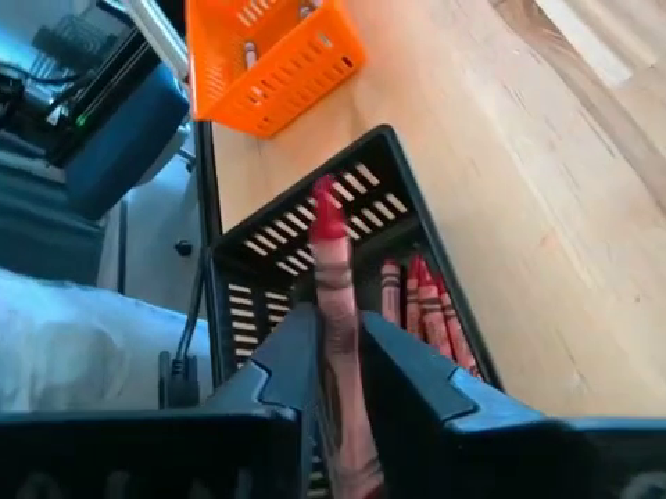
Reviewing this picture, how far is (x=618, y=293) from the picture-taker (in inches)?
6.52

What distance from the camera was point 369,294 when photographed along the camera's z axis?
22.4 cm

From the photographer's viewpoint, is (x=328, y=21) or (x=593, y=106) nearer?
(x=593, y=106)

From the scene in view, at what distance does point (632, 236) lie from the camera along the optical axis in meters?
0.17

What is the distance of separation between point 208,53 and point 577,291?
283mm

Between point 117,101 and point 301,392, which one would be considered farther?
point 117,101

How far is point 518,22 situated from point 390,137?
108mm

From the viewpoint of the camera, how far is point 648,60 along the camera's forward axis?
185 mm

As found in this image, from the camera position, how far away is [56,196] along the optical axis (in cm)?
196.8

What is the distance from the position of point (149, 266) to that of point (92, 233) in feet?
1.52

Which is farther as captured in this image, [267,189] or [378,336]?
[267,189]

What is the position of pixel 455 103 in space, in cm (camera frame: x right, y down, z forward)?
(6.2, -7.5, 23.4)

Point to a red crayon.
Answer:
[329, 264]

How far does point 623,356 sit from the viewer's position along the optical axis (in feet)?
0.52

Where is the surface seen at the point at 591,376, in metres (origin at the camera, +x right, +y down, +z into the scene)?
(0.090, 0.044, 0.162)

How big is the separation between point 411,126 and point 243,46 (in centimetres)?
18.9

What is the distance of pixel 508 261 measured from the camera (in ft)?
0.63

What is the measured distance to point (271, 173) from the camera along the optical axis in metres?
0.30
